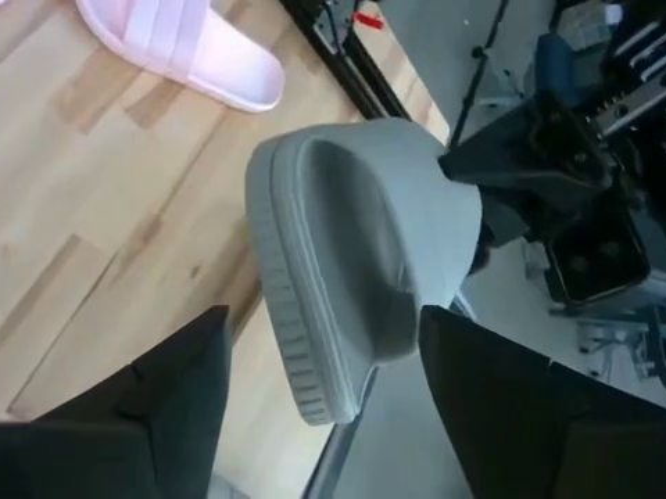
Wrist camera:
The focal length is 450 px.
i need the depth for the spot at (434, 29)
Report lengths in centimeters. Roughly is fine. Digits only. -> 255
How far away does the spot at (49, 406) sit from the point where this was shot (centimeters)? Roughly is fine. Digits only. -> 38
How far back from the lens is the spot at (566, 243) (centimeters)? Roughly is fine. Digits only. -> 25
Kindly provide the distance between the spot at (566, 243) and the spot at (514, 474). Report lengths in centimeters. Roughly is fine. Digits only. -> 21
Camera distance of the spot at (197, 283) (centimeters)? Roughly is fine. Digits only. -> 49
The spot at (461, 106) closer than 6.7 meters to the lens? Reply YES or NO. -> YES.
